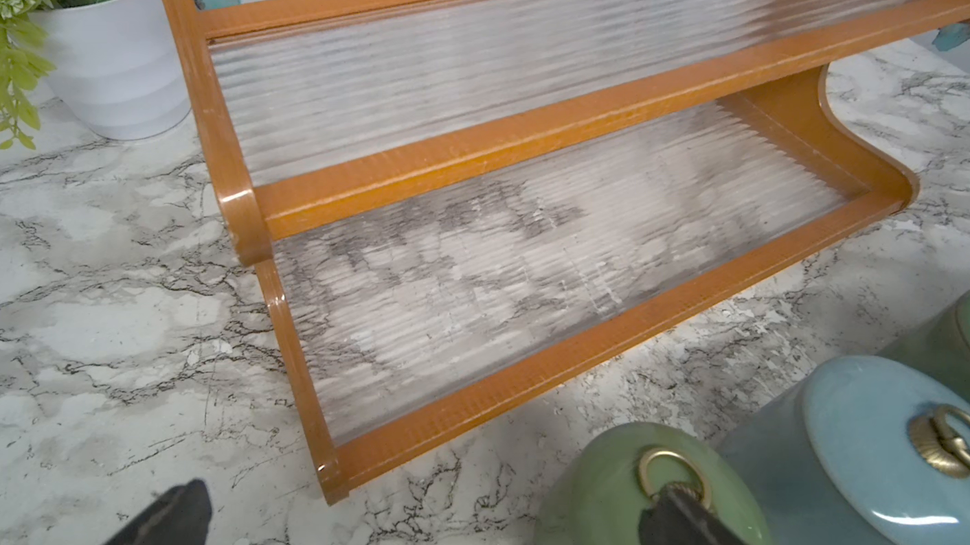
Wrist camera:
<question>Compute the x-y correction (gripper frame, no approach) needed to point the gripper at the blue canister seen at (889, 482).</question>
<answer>The in-plane displacement from the gripper axis to the blue canister seen at (889, 482) amounts to 173 mm right and 63 mm down.</answer>
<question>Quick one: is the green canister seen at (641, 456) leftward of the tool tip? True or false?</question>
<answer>False.</answer>
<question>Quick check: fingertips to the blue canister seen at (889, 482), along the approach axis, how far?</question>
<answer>Approximately 52 mm.</answer>
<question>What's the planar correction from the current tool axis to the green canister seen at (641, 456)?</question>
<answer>The gripper should go 85 mm right and 62 mm down.</answer>
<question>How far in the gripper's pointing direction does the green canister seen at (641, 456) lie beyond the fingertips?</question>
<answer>The green canister seen at (641, 456): 62 mm.</answer>
